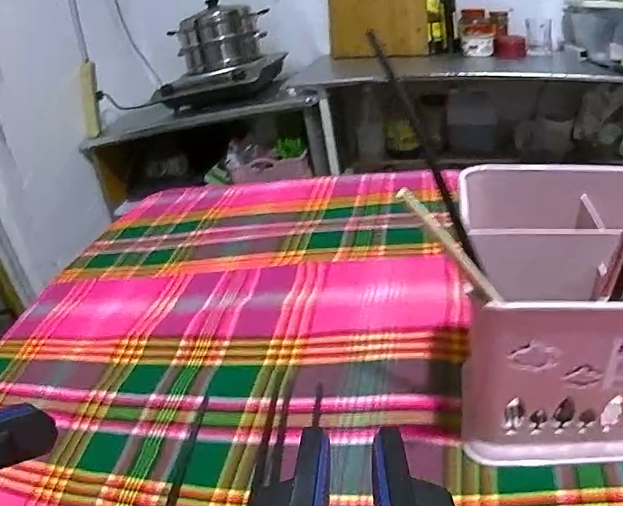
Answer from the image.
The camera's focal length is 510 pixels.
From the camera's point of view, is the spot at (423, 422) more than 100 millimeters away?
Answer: yes
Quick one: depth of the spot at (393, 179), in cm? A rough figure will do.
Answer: 65 centimeters
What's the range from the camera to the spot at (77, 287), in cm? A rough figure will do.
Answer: 55 centimeters
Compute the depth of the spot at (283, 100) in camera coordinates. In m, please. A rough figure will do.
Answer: 1.28 meters
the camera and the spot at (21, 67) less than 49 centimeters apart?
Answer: no
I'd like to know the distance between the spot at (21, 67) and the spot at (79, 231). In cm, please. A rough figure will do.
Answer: 54 centimeters
